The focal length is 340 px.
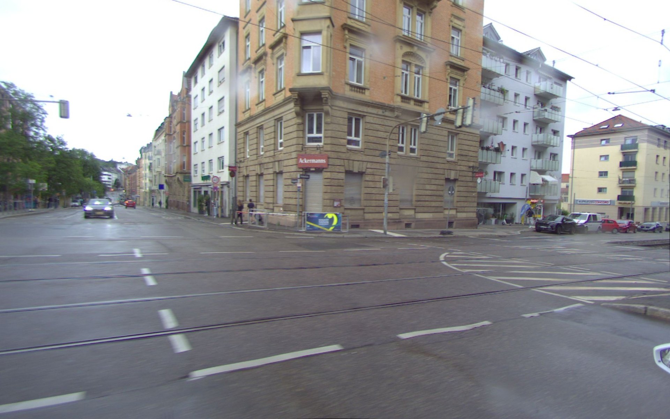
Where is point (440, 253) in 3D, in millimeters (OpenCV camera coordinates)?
(3246, 1242, 10779)

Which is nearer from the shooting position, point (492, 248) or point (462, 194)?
point (492, 248)

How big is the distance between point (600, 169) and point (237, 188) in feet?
212

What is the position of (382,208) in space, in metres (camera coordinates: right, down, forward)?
(2.53, -0.17, 19.16)

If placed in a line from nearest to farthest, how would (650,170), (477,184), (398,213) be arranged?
(398,213) → (477,184) → (650,170)

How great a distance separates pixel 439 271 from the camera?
7.86m

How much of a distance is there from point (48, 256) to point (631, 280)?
41.6ft

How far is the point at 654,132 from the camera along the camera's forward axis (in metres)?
60.0

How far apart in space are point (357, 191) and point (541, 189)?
89.4 ft

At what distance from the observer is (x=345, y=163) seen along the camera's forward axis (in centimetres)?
2046

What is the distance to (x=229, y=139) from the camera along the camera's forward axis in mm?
31834

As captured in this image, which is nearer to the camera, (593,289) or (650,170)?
(593,289)

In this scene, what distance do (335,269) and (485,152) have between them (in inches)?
1139

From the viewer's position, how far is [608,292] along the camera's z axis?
6.35 meters

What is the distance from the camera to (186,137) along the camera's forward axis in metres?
48.5

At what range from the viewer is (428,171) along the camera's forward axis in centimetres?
2451

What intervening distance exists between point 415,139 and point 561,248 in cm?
1214

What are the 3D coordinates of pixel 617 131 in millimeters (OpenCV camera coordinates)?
(48114, -13275, 59077)

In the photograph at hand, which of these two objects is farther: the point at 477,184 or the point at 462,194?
the point at 477,184

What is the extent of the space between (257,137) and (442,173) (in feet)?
45.9

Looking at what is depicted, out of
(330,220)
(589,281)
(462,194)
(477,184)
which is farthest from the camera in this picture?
(477,184)

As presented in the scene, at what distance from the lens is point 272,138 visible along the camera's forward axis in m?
22.8

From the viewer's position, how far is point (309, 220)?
58.2 feet
